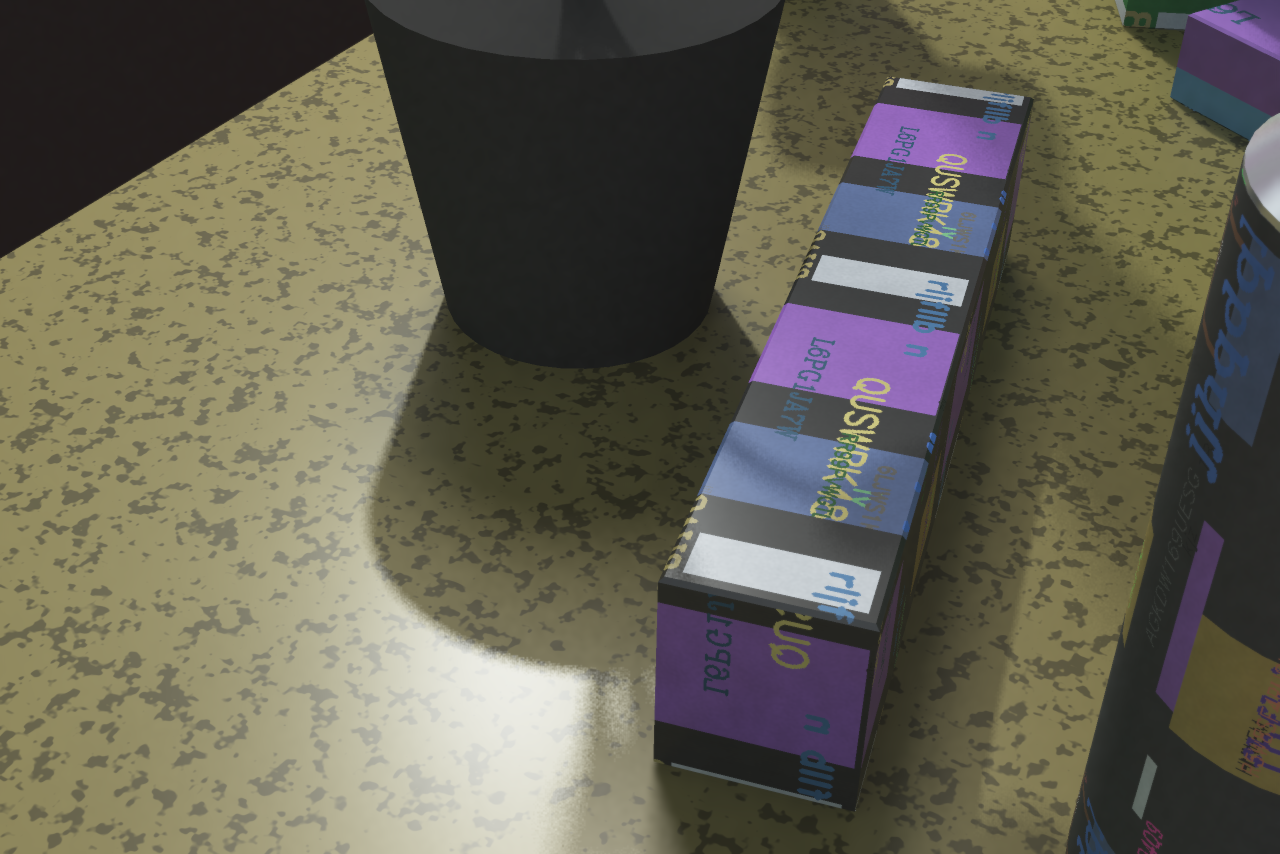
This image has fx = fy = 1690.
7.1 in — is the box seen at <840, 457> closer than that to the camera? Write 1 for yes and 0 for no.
0
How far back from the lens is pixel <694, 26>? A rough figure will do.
13 in
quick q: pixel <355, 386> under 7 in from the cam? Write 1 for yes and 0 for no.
0
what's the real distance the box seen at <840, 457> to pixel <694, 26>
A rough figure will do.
4 in
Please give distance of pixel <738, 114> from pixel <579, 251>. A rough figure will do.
2 in
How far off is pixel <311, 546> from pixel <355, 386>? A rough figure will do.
2 in
